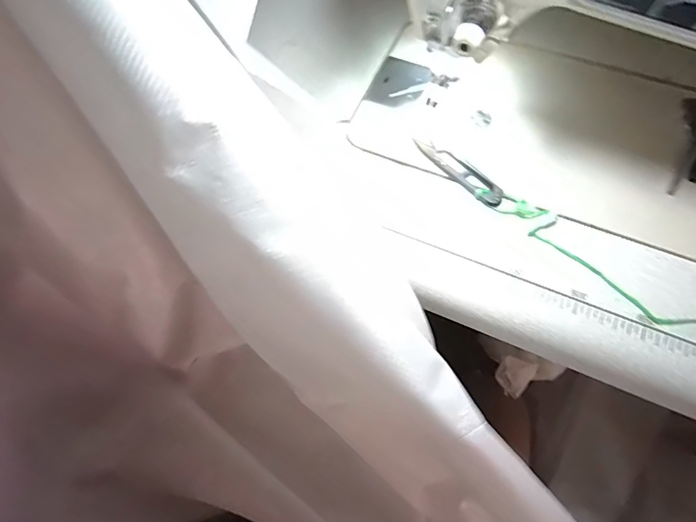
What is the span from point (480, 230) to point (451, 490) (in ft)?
0.651

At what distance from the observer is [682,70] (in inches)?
15.64

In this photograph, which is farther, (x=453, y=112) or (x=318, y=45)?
(x=318, y=45)

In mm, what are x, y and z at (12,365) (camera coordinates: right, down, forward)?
(-304, 95, 405)

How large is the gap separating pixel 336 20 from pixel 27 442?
0.703 m

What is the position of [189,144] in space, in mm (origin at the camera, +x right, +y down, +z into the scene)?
(-72, -53, 203)

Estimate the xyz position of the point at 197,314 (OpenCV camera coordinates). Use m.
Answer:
(-0.126, 0.046, 0.372)

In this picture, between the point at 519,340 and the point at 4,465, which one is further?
the point at 4,465

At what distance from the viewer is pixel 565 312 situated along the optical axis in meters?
0.321

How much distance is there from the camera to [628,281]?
1.065 ft

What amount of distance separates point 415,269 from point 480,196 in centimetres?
8.3

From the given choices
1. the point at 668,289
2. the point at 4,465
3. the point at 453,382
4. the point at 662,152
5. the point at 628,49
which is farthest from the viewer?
the point at 4,465

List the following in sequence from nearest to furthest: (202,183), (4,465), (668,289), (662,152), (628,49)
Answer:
(202,183)
(668,289)
(662,152)
(628,49)
(4,465)

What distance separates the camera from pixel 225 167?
201mm

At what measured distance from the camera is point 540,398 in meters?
0.652

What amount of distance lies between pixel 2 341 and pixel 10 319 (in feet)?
0.081

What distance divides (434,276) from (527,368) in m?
0.219

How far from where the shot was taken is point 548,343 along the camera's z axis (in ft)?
1.060

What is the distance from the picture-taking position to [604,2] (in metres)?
0.243

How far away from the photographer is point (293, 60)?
449 mm

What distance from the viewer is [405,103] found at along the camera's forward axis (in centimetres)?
41.8

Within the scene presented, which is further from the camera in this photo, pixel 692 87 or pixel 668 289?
pixel 692 87

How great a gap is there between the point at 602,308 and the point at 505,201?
0.112 metres
